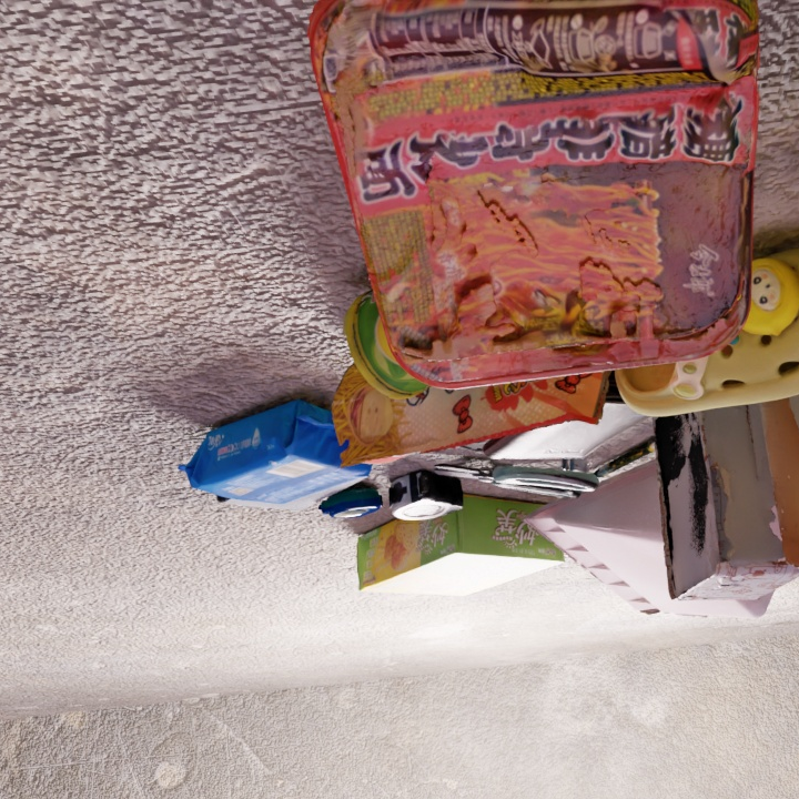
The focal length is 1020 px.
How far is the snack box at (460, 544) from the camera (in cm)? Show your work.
Opposite edges: (357, 568), (540, 507)
True size across the view ≈ 22.6 cm
Size in the image = sqrt((540 - 357)^2 + (568 - 507)^2) = 193 px
Depth = focal length * true size / size in the image = 1020 * 22.6 / 193 = 119.4 cm
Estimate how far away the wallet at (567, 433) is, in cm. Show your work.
Opposite edges: (486, 456), (615, 386)
True size across the view ≈ 11.1 cm
Size in the image = sqrt((615 - 486)^2 + (456 - 386)^2) = 147 px
Depth = focal length * true size / size in the image = 1020 * 11.1 / 147 = 77.0 cm
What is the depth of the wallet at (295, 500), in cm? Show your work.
Opposite edges: (219, 500), (365, 478)
True size across the view ≈ 14.3 cm
Size in the image = sqrt((365 - 219)^2 + (500 - 478)^2) = 148 px
Depth = focal length * true size / size in the image = 1020 * 14.3 / 148 = 98.6 cm
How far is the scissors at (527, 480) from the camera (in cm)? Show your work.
Opposite edges: (434, 469), (596, 487)
True size across the view ≈ 16.2 cm
Size in the image = sqrt((596 - 434)^2 + (487 - 469)^2) = 163 px
Depth = focal length * true size / size in the image = 1020 * 16.2 / 163 = 101.4 cm
